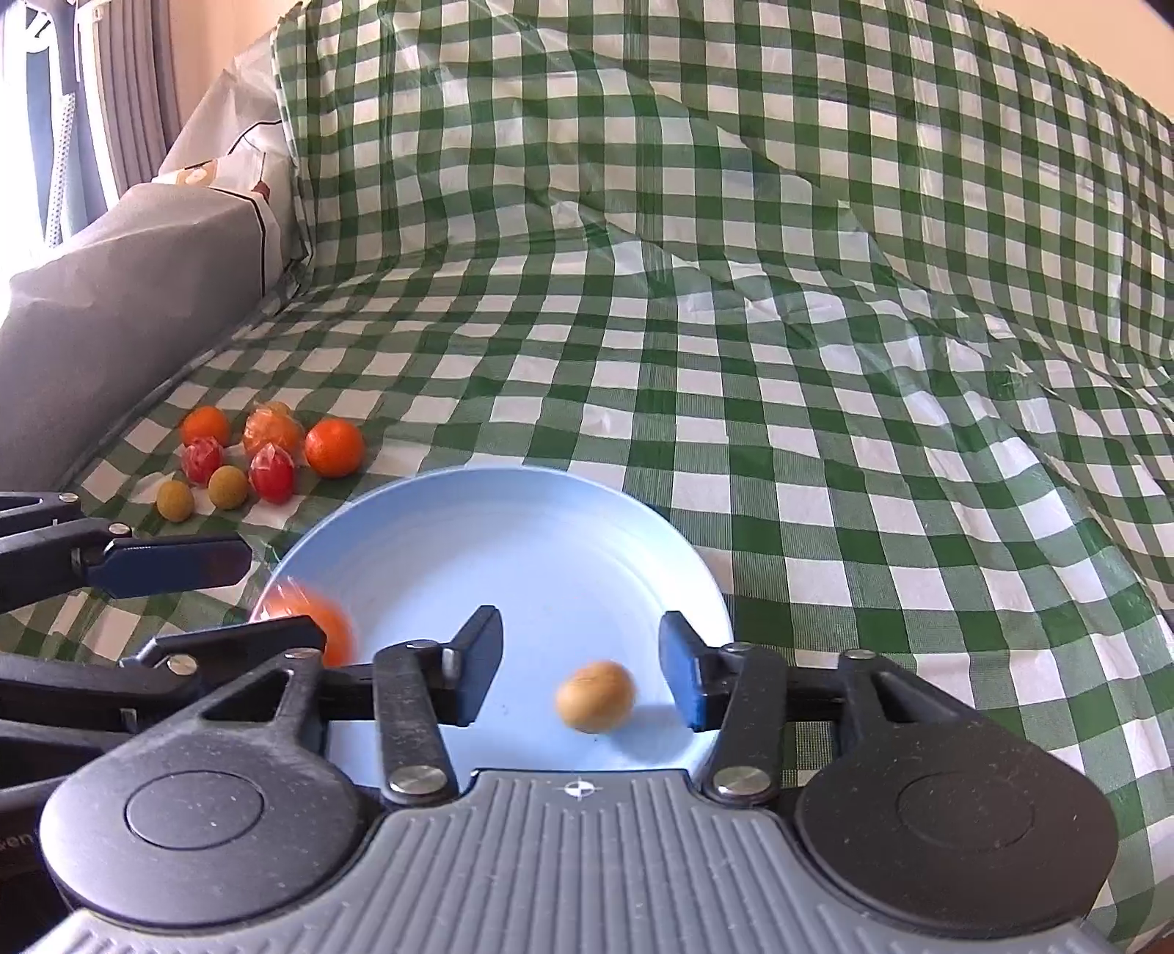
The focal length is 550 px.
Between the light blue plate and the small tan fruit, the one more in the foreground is the small tan fruit.
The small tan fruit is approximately 1.1 inches in width.
